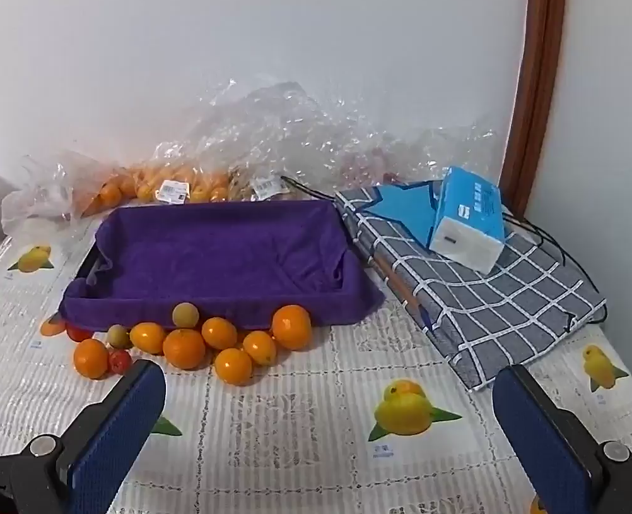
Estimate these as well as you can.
<question>How far off is the spot at (250, 456) from the spot at (404, 243), in inches?</question>
<answer>~12 in</answer>
<question>Camera-to-spot at (509, 233) range, in inches?</question>
<answer>21 in.</answer>
<question>Find the distance between the spot at (426, 296) and the spot at (412, 424). Measure in inches.</question>
<answer>Best guess: 5 in.</answer>
